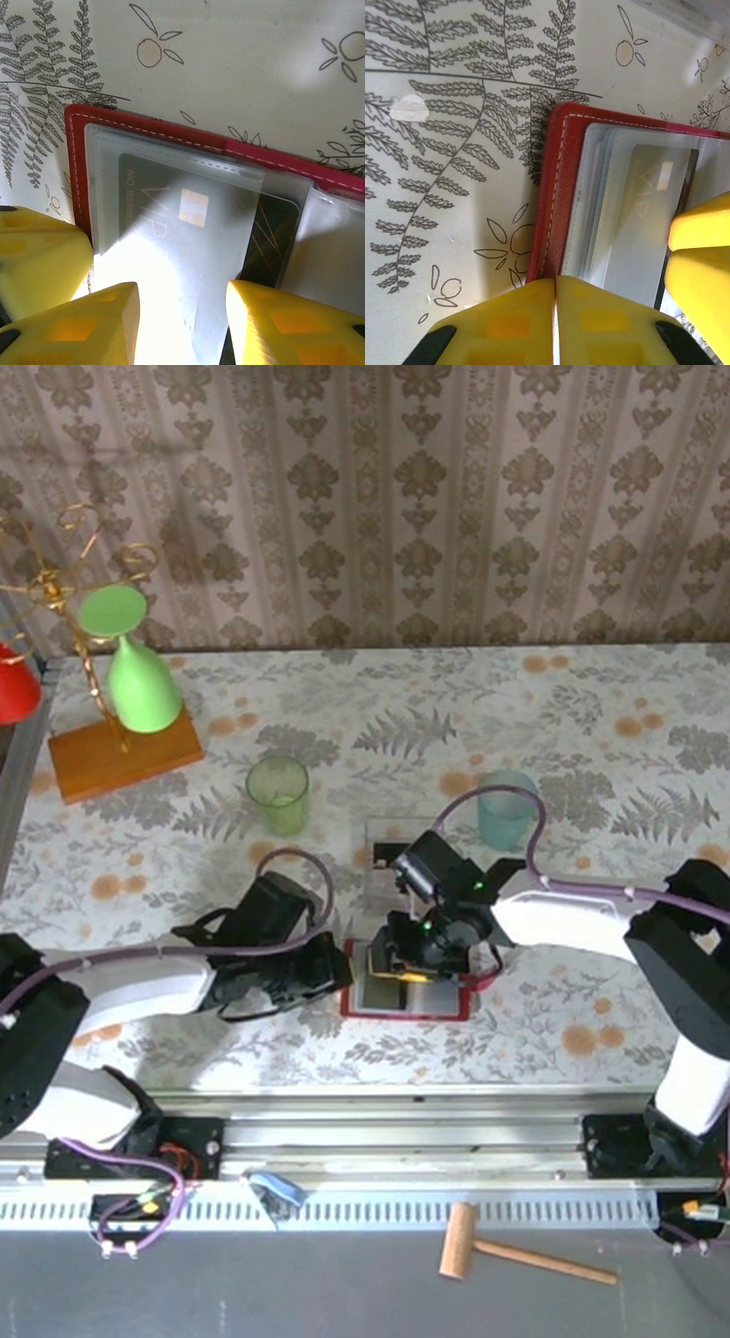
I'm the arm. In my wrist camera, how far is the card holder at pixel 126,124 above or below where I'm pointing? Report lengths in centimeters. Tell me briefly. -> Looks like 4.7 cm up.
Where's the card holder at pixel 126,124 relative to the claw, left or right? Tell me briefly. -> Left, I think.
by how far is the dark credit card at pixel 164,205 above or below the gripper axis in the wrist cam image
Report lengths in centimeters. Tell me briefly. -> 2.3 cm up.
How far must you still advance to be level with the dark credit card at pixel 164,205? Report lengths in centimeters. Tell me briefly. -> Estimated 1.6 cm.
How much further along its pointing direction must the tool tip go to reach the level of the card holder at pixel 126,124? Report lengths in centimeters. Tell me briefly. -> Roughly 2.7 cm.
